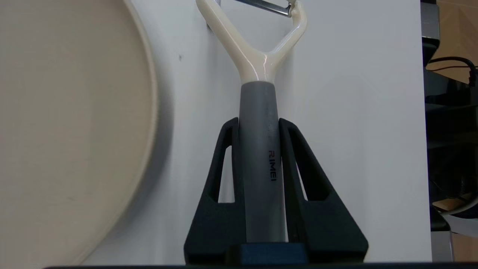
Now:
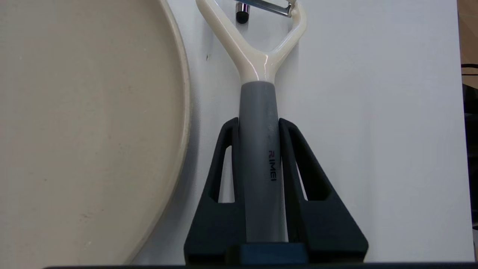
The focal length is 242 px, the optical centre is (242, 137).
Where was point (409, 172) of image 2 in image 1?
[372, 170]
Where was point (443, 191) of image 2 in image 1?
[405, 188]
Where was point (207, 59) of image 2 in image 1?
[180, 59]
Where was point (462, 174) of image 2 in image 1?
[424, 172]
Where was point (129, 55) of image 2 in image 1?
[105, 55]
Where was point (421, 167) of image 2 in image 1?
[384, 165]
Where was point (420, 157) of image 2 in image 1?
[385, 156]
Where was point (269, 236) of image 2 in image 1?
on the gripper
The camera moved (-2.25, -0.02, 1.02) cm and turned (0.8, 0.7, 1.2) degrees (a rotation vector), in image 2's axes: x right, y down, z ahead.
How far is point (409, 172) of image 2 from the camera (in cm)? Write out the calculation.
Match in image 1: (372, 170)
Lens distortion: small
With the camera's turn undone = (372, 170) rotated by (-0.8, -0.7, -1.2) degrees = (369, 171)
Disparity in x = 369 - 409 = -40 px
Pixels from centre = 369 - 242 = 127 px
Depth = (focal length * move right - pixels from centre * move ahead) / disparity = (242 * (-2.25) - 127 * 1.02) / (-40) = (-544.5 - 129.54) / (-40) = -674.04 / (-40) = 16.9 cm
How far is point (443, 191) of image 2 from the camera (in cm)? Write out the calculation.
Match in image 1: (405, 188)
Lens distortion: small
With the camera's turn undone = (405, 188) rotated by (-0.8, -0.7, -1.2) degrees = (402, 188)
Disparity in x = 402 - 443 = -41 px
Pixels from centre = 402 - 242 = 160 px
Depth = (focal length * move right - pixels from centre * move ahead) / disparity = (242 * (-2.25) - 160 * 1.02) / (-41) = (-544.5 - 163.2) / (-41) = -707.7 / (-41) = 17.3 cm
